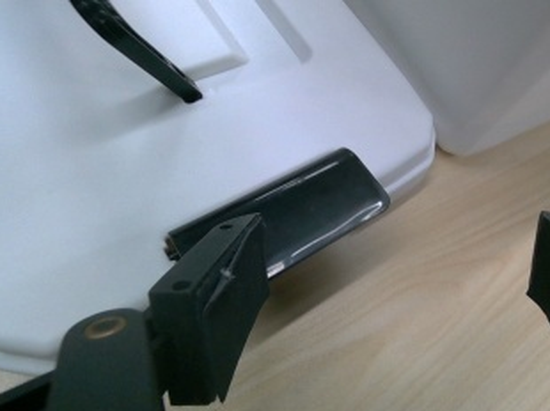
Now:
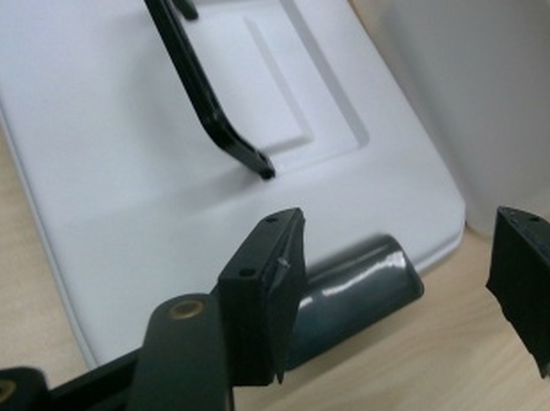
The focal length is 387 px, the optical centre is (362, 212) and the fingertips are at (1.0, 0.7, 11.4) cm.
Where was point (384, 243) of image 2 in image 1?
[338, 157]
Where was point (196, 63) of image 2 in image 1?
out of view
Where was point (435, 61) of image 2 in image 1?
out of view
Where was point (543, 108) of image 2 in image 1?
out of view
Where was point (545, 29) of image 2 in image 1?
out of view
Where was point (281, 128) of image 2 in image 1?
[205, 48]
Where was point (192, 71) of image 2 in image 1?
out of view
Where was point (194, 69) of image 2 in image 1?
out of view
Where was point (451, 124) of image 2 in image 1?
[405, 30]
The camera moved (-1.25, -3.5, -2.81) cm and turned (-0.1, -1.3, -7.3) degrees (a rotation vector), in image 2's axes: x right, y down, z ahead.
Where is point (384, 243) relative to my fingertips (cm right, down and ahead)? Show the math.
Same point in image 1: (338, 157)
Lens distortion: small
Without the rotation = (338, 157) rotated by (0.1, 1.3, 7.3) degrees = (354, 154)
Shift in y = 154 − 243 = -89 px
Pixels from centre = 154 − 212 = -58 px
Depth = (focal length × move down − pixels from centre × move ahead) ÷ shift = (387 × (-3.5) − (-58) × (-2.81)) ÷ (-89) = (-1354.5 − 162.98) ÷ (-89) = -1517.48 ÷ (-89) = 17.1 cm
Right of the camera = (x − centre x) × depth ÷ focal length = (384 − 362) × 17.1 ÷ 387 = 1.0 cm
Down from the camera = (y − centre y) × depth ÷ focal length = (243 − 212) × 17.1 ÷ 387 = 1.4 cm
From the fingertips = (right, down, depth) − fingertips = (1.0, 1.4, 17.1) − (1.0, 0.7, 11.4) = (0.0, 0.7, 5.7) cm
Would closing now pinch that exact spot? no
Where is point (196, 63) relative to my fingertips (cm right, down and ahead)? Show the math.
Same point in image 1: out of view, so can't triangulate
Estimated depth ≈ 13.8 cm
Right of the camera = (x − centre x) × depth ÷ focal length = (196 − 362) × 13.8 ÷ 387 = -5.9 cm
Down from the camera = (y − centre y) × depth ÷ focal length = (63 − 212) × 13.8 ÷ 387 = -5.3 cm
From the fingertips = (right, down, depth) − fingertips = (-5.9, -5.3, 13.8) − (1.0, 0.7, 11.4) = (-6.9, -6.0, 2.4) cm
Would closing now pinch that exact spot? no
